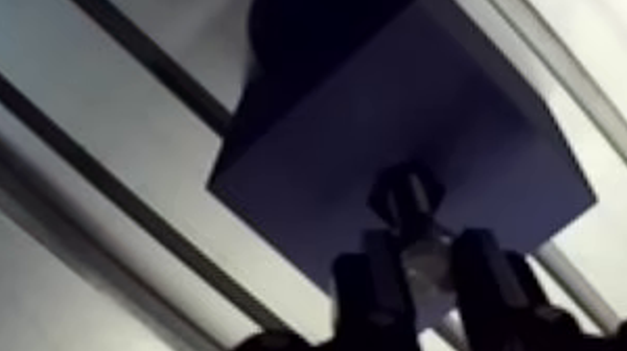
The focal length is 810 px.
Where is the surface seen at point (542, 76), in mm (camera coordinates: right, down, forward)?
(78, -34, 263)

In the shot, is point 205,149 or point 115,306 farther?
point 115,306

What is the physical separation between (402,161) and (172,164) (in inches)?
4.36

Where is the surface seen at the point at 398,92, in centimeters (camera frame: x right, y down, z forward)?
(2.1, -2.0, 19.5)

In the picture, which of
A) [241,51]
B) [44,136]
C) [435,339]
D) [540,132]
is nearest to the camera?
[540,132]

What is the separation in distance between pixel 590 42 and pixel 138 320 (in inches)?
7.74

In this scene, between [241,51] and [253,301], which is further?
[253,301]

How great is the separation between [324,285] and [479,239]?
0.204 feet

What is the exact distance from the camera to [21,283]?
300mm

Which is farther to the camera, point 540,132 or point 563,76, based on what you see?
point 563,76

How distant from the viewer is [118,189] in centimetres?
29.8

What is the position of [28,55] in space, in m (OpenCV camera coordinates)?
(-0.100, -0.043, 0.269)

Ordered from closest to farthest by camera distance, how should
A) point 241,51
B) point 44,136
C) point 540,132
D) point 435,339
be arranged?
point 540,132, point 241,51, point 44,136, point 435,339

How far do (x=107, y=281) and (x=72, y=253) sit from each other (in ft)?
0.06

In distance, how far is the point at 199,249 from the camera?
12.19 inches

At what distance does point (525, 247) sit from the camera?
0.21 m

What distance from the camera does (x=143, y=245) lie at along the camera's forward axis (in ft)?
1.00

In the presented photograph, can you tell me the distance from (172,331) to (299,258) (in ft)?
0.38

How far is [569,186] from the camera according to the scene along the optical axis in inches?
8.00

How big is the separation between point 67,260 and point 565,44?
197mm

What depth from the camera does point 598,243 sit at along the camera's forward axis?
290mm

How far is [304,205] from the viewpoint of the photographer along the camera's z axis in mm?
210

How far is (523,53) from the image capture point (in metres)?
0.26
